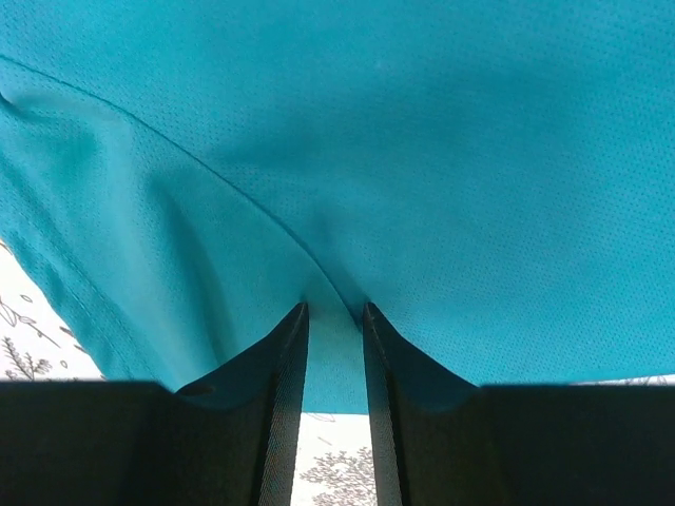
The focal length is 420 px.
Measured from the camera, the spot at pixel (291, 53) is 103 mm away.
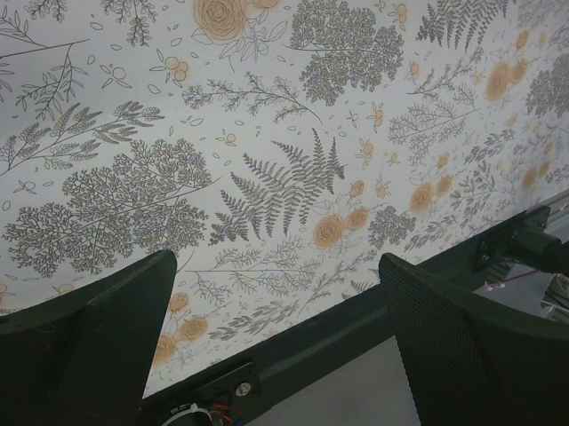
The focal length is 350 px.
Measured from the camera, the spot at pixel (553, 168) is 595 mm away.
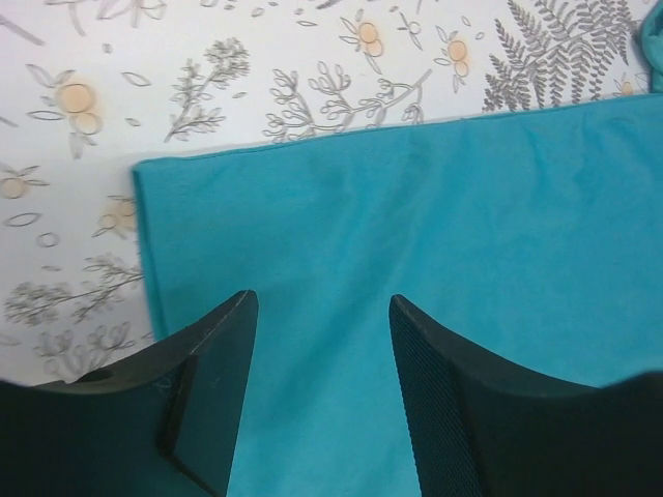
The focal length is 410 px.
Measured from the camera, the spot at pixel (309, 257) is 202 mm away.
